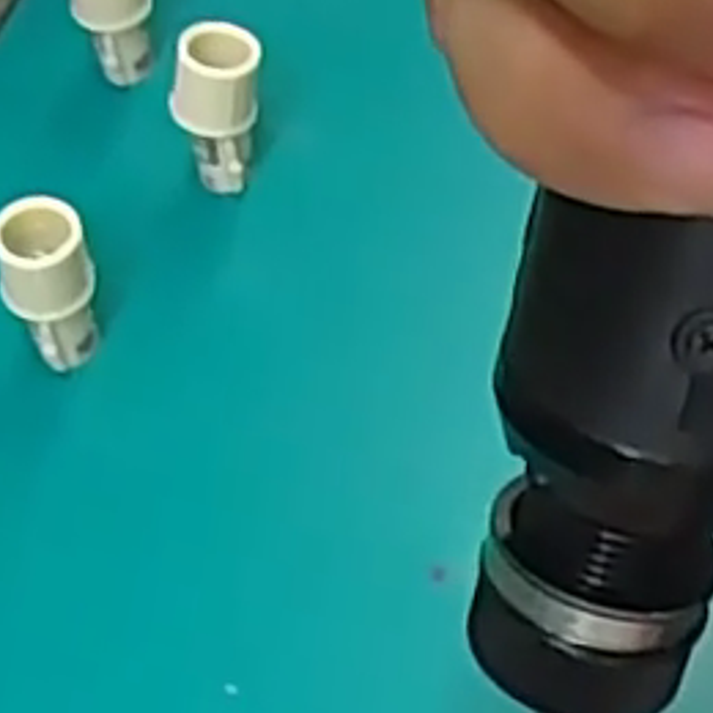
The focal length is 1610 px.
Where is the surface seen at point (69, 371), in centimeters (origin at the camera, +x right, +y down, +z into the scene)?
(-6.5, 0.3, 36.2)

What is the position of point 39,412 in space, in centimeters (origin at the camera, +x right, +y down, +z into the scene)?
(-7.1, 1.2, 35.8)

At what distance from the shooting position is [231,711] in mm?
313

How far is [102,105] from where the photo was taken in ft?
1.354

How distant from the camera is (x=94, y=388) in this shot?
14.11 inches

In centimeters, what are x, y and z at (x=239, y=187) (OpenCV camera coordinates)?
(-2.8, -4.1, 38.6)

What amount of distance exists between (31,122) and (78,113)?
0.50 inches

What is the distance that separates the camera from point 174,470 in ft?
1.128

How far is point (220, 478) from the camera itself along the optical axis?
340mm

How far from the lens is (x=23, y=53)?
41.1cm

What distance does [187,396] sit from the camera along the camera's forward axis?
0.355 metres

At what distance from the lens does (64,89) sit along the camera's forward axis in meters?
0.412

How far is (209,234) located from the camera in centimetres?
38.7
